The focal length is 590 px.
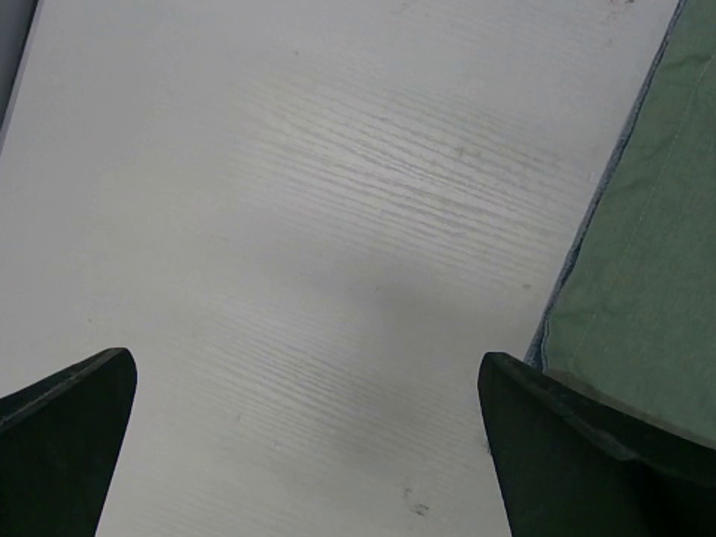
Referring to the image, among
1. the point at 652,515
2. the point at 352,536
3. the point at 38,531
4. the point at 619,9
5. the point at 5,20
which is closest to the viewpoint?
the point at 652,515

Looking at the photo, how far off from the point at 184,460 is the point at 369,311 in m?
0.133

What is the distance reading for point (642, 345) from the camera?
0.290 meters

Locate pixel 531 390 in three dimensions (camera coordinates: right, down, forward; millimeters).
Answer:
(33, 24, 113)

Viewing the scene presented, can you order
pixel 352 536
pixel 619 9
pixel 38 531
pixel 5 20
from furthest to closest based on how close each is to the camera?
pixel 5 20 → pixel 352 536 → pixel 619 9 → pixel 38 531

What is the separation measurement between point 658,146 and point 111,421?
26.9cm

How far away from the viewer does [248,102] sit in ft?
0.994

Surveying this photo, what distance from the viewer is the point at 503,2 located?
29.1cm

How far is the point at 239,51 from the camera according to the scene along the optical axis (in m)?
0.302

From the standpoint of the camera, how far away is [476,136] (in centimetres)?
29.4

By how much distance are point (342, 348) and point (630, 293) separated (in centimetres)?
14.4

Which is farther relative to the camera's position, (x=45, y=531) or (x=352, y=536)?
(x=352, y=536)

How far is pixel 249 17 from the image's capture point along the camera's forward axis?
30.1cm

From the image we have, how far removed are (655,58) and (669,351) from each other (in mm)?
140

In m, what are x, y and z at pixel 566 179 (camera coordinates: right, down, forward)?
(0.101, -0.043, 0.292)

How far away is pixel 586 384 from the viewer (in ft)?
0.959

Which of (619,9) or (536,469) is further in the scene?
(619,9)

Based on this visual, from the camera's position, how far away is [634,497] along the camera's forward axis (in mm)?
75

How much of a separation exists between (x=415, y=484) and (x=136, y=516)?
0.160 meters

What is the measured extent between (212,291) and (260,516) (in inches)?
5.00

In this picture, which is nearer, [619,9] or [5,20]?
[619,9]

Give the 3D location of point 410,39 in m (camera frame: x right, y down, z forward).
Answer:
(0.026, -0.113, 0.295)

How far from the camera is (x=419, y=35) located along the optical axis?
11.61 inches
